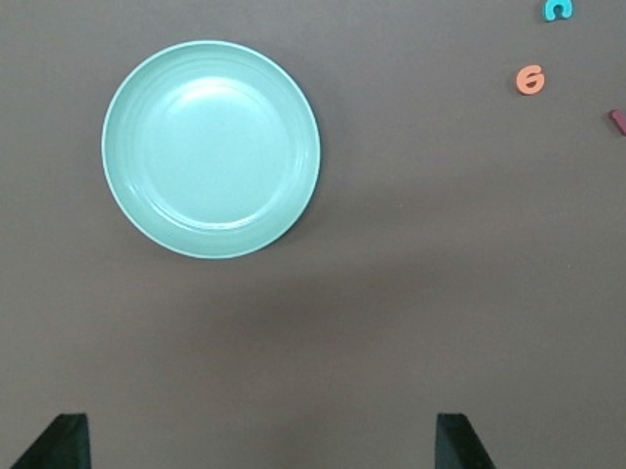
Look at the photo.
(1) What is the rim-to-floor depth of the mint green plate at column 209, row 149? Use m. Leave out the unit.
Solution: 0.017
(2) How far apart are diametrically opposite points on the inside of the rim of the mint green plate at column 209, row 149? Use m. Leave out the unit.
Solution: 0.185
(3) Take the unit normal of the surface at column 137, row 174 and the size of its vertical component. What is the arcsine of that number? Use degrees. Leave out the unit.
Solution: 66
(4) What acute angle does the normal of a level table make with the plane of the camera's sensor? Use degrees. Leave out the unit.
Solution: 75
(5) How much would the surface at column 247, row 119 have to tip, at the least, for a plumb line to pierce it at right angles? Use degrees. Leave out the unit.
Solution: 1
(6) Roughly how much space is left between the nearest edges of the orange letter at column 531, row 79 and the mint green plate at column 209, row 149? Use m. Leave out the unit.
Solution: 0.186
